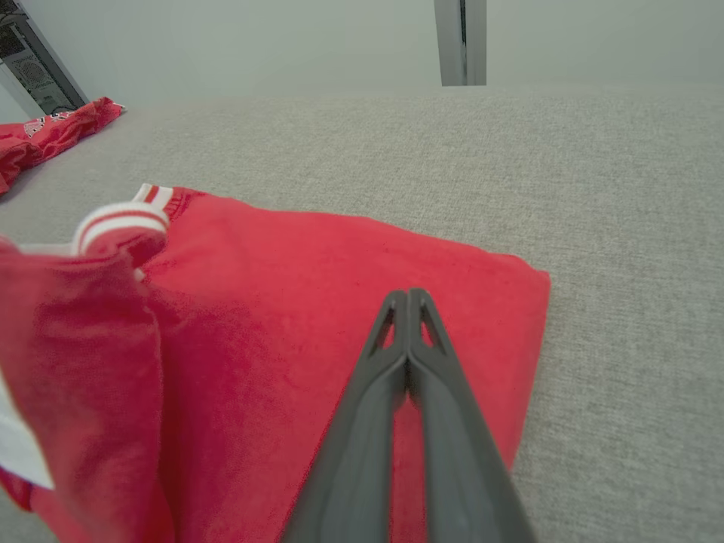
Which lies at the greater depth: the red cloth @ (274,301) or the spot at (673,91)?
the spot at (673,91)

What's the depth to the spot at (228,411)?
0.128 m

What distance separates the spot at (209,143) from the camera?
0.340 m

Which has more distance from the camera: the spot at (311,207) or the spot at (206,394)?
the spot at (311,207)

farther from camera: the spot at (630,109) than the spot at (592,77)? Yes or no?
no

